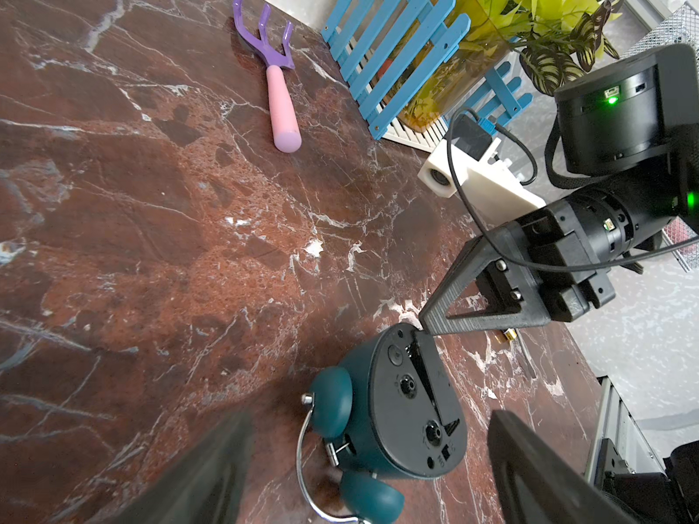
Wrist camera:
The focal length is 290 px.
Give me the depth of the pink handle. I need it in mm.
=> around 275 mm
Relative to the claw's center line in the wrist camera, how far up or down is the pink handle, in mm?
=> 71 mm up
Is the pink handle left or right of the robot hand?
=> left
